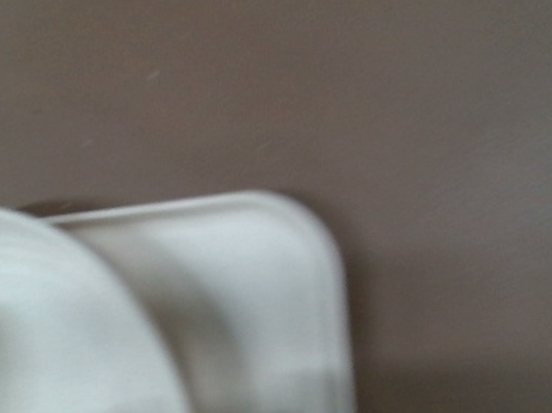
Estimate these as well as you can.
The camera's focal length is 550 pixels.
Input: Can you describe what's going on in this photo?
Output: A pale, whitish object with a rounded corner lies on a plain brown surface, with another pale, curved-edged object overlapping it at the lower left. The rest of the view is mostly the bare brown surface, with a few faint light marks on it.
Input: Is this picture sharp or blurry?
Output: It's quite blurry, with soft edges throughout.
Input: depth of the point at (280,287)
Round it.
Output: 20 centimeters
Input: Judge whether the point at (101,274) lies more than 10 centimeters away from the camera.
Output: Yes
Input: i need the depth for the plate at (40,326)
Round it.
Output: 22 centimeters
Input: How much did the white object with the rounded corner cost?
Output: The photo can't tell me what it cost.
